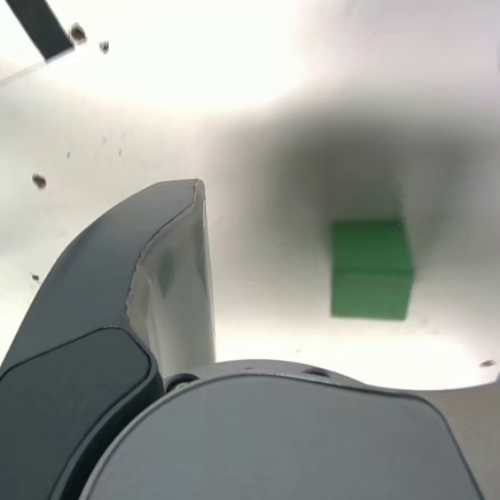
the green cube near x=370, y=268 physical width	41 mm
the green cube near x=370, y=268 depth from viewpoint	236 mm
